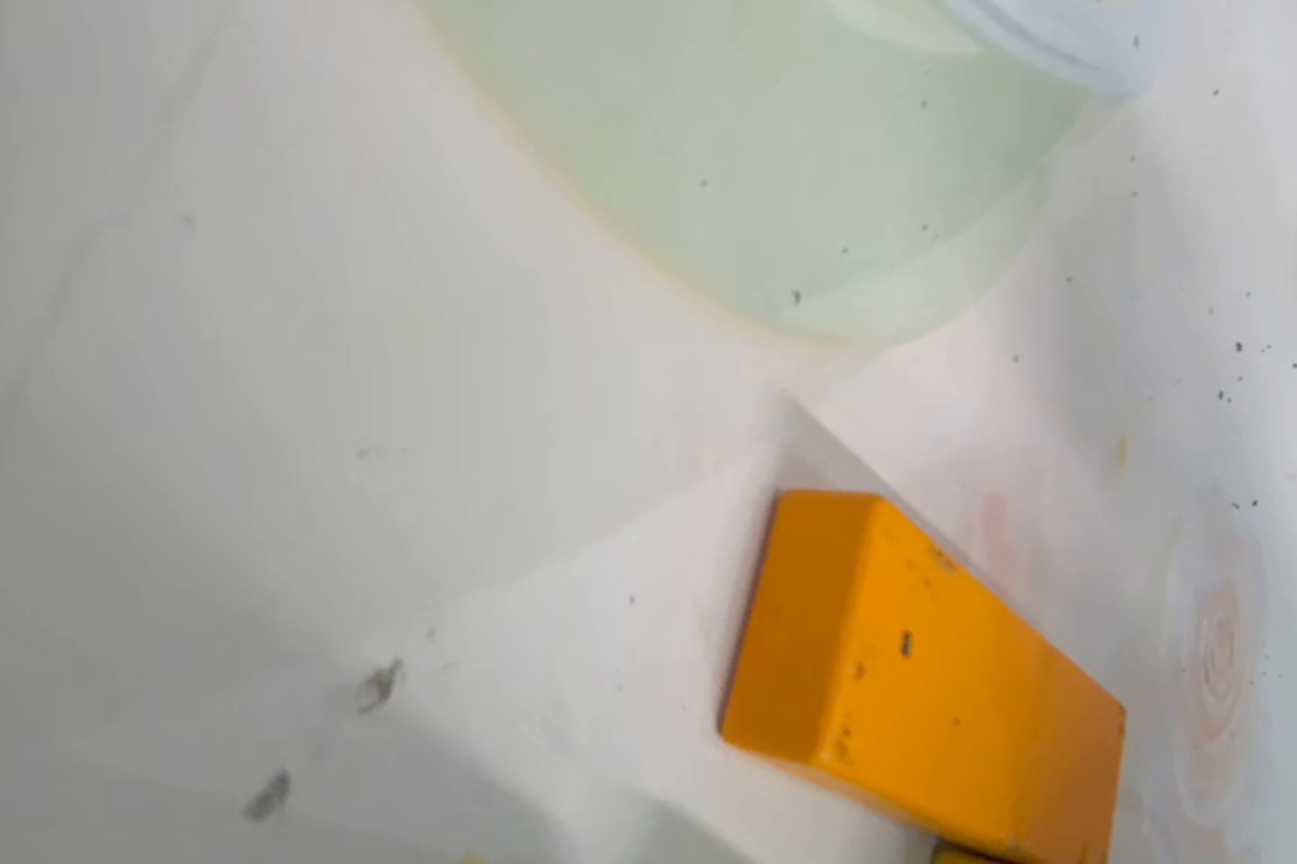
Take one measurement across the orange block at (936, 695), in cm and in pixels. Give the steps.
Physical span ~ 2.9 cm
Edges: (886, 809), (985, 587)
Span in pixels = sqrt((985 - 886)**2 + (809 - 587)**2) = 243 px
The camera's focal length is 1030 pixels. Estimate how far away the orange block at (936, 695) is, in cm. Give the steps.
Distance = focal length * physical span / span in pixels = 1030 * 2.9 / 243 = 12.3 cm
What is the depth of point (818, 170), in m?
0.13
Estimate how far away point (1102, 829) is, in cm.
15.8
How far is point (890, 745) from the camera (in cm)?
11.3
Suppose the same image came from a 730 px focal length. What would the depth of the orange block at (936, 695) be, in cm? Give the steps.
Distance = focal length * physical span / span in pixels = 730 * 2.9 / 243 = 8.7 cm
